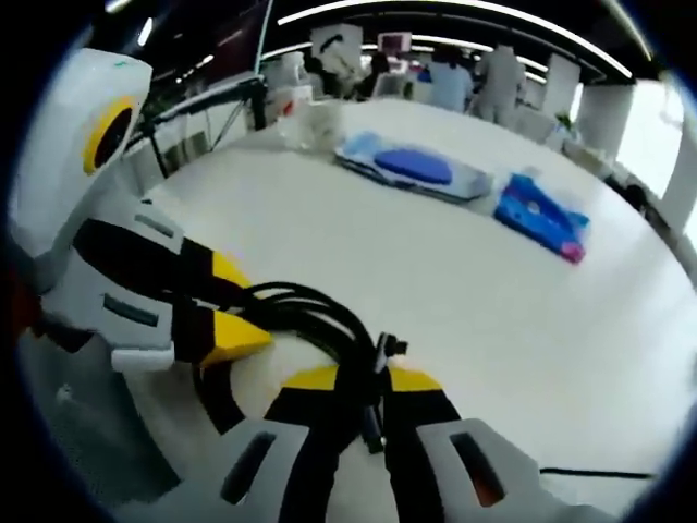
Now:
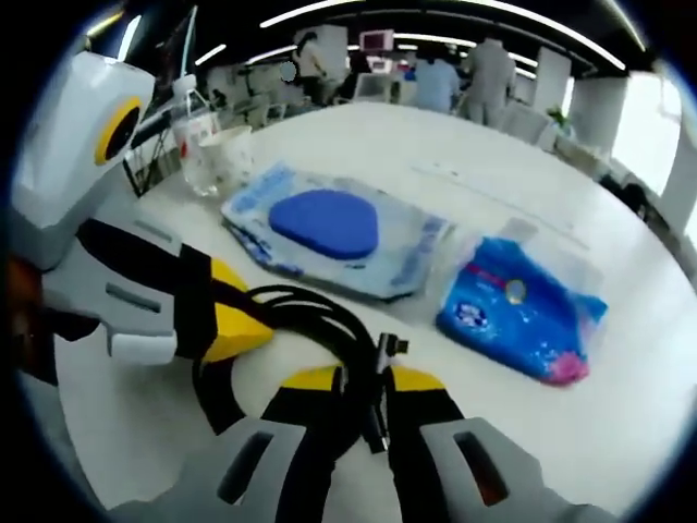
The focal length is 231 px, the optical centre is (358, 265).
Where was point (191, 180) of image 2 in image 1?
[286, 134]
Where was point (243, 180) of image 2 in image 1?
[343, 137]
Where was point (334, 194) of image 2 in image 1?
[417, 153]
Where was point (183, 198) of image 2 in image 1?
[271, 151]
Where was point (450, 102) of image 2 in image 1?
[463, 104]
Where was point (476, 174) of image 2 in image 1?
[498, 157]
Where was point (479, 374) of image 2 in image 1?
[524, 243]
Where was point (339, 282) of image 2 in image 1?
[441, 191]
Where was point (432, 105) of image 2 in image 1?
[448, 105]
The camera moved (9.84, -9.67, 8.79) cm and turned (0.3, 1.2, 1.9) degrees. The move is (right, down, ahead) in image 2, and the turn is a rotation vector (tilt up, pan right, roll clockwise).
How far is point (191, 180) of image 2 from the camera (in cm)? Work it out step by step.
In image 1: (286, 134)
Lens distortion: too large to triangulate
Depth ≈ 24.3 cm
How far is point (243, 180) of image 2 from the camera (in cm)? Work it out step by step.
In image 1: (343, 137)
Lens distortion: too large to triangulate
Depth ≈ 23.3 cm
